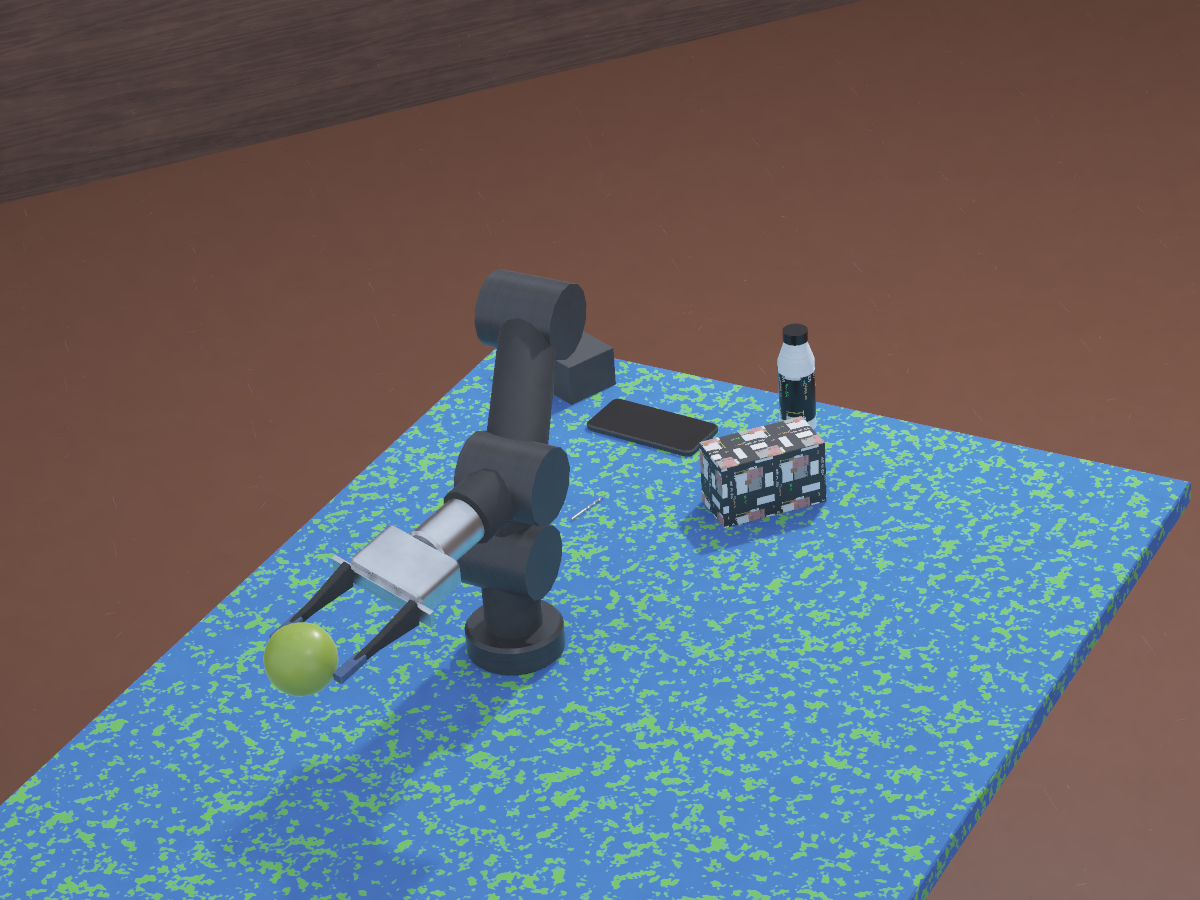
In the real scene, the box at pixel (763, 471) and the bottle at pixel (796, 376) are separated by 0.2 m, point to point.
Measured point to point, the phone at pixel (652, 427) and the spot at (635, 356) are 1.5 m apart.
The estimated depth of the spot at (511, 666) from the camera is 3.2 m.
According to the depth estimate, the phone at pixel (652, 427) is 3.6 m from the camera.
